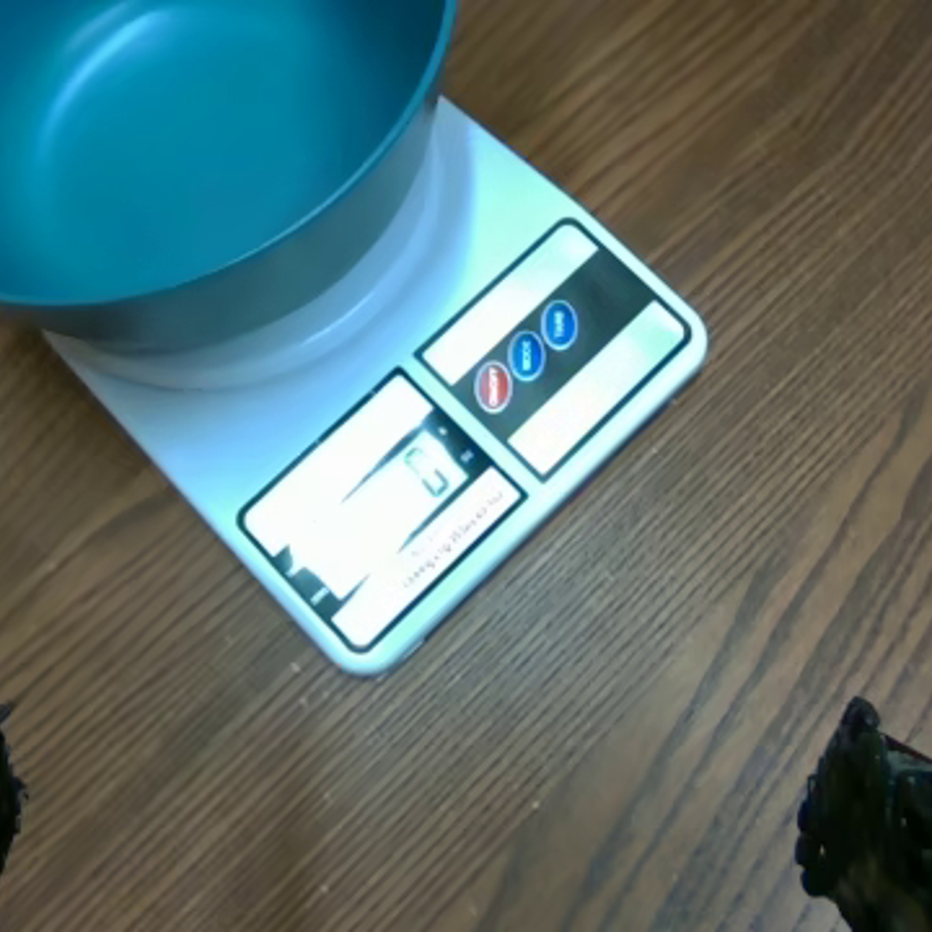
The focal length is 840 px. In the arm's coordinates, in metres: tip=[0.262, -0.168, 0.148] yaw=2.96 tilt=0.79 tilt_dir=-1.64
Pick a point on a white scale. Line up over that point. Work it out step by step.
White scale: at (376, 438)
Spot straight below the gripper: (478, 757)
Offset right in the picture ~ -0.029 m
Offset up in the picture ~ 0.090 m
Picture right, in the arm's axes = (cos(yaw), sin(yaw)) = (cos(2.96), sin(2.96)) = (-0.984, 0.181)
Picture up, in the arm's axes = (-sin(yaw), cos(yaw)) = (-0.181, -0.984)
Move = offset right * picture right + offset up * picture up = -0.029 * (-0.984, 0.181) + 0.090 * (-0.181, -0.984) = (0.012, -0.094) m
Goal = tip + move = (0.262, -0.168) + (0.012, -0.094) = (0.274, -0.262) m
Length of the move = sqrt(0.012**2 + (-0.094)**2) = 0.095 m
Already lined up (within 0.02 m)? 0.095 >= 0.02, so no
